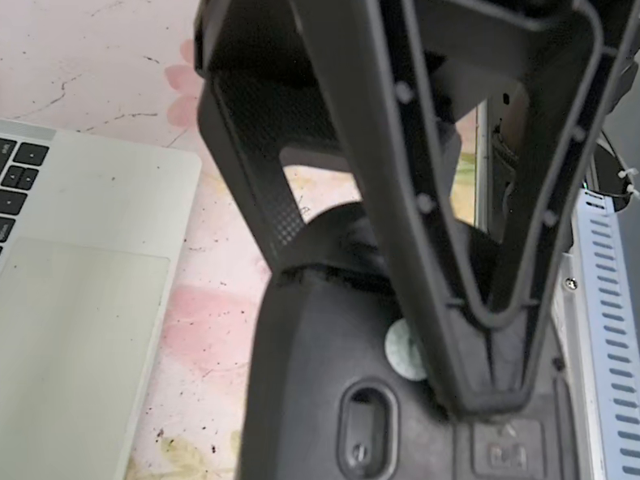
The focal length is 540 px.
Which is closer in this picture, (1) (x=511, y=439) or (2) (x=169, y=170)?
(1) (x=511, y=439)

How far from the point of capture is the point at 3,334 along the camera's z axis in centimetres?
31.8

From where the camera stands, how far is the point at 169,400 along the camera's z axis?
1.030 ft

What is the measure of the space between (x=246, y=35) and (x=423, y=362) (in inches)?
3.01

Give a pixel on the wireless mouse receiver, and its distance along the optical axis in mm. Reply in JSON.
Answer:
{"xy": [507, 456], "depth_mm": 81}

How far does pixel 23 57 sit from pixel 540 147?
0.45m

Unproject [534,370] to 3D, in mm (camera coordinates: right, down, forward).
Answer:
(35, 20, 82)

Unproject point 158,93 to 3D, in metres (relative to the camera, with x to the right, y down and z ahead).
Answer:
(-0.117, -0.102, 0.452)

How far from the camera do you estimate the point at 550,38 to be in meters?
0.10

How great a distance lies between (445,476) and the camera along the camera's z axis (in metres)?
0.08

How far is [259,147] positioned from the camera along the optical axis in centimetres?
12.9

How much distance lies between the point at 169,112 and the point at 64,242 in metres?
0.13

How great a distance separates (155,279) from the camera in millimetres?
349

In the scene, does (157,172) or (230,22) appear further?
(157,172)

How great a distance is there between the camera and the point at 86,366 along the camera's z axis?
1.026 ft

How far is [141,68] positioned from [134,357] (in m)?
0.24

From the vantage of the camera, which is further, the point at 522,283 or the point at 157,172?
the point at 157,172

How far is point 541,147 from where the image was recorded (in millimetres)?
94
